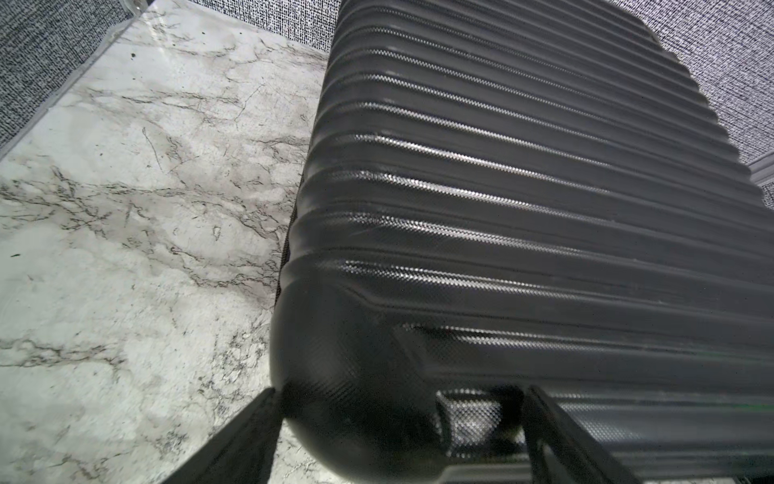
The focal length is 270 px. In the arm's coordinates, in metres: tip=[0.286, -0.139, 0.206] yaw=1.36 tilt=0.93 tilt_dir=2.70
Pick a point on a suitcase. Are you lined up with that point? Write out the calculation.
Suitcase: at (530, 234)
Going straight down, the gripper lands at: (394, 399)
Error right in the picture ≈ 0.066 m
Error up in the picture ≈ 0.065 m
Picture right, in the arm's axes = (cos(yaw), sin(yaw)) = (cos(1.36), sin(1.36)) = (0.209, 0.978)
Picture up, in the arm's axes = (-sin(yaw), cos(yaw)) = (-0.978, 0.209)
Move = error right × picture right + error up × picture up = 0.066 × (0.209, 0.978) + 0.065 × (-0.978, 0.209) = (-0.050, 0.078) m
Target = tip + move = (0.286, -0.139) + (-0.050, 0.078) = (0.236, -0.061) m
Distance to move = √((-0.050)² + 0.078²) = 0.093 m
Lined up (within 0.02 m)? 0.093 ≥ 0.02, so no
